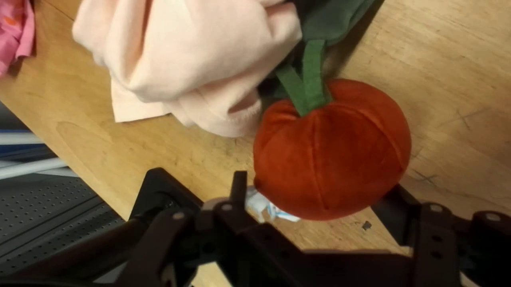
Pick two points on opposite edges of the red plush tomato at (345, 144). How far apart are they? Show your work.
Actual size ≈ 7.8 cm
Endpoints: (254, 182), (406, 120)
Apparent size = √((406 − 254)² + (182 − 120)²) = 164 px
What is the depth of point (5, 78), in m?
0.367
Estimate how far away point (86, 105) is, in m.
0.305
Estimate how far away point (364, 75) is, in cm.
18.1
